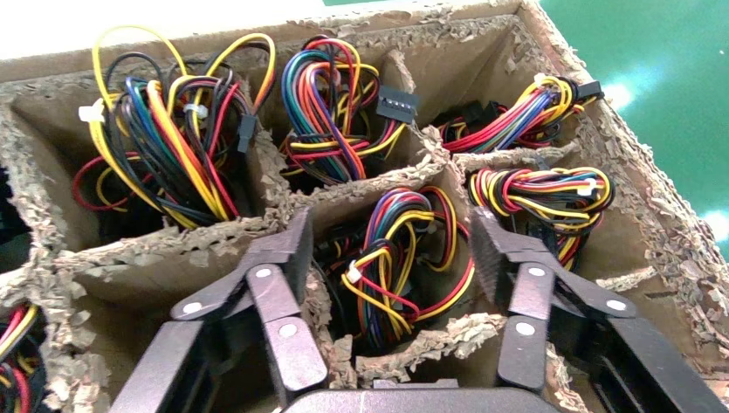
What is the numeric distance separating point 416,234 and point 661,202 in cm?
13.5

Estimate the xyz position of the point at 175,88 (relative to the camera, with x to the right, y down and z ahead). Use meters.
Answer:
(-0.081, -0.050, 0.163)

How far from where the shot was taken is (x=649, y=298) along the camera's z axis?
0.21 meters

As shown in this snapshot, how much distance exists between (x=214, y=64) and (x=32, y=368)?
14.0 centimetres

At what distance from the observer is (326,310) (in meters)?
0.17

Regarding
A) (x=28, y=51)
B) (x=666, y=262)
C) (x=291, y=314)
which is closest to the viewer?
(x=291, y=314)

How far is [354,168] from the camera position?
188mm

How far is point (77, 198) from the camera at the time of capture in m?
0.18

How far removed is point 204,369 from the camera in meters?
0.09

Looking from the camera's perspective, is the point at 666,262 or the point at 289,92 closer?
the point at 289,92

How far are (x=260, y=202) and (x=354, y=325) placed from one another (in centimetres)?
7.9

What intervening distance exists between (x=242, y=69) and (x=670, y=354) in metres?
0.20

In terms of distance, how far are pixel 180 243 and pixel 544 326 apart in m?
0.14

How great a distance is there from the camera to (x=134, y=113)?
14.7 centimetres

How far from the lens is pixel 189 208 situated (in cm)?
16.8

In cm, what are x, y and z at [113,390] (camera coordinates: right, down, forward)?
(-9.5, 7.0, 14.3)

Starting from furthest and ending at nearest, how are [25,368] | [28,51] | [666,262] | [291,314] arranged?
[666,262]
[28,51]
[25,368]
[291,314]

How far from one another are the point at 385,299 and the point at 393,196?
0.05m

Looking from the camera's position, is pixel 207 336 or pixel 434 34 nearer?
pixel 207 336

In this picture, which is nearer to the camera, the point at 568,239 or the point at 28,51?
the point at 28,51

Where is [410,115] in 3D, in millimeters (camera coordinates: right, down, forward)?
(26, -52, 219)

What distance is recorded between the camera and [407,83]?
222mm

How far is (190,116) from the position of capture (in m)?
0.17
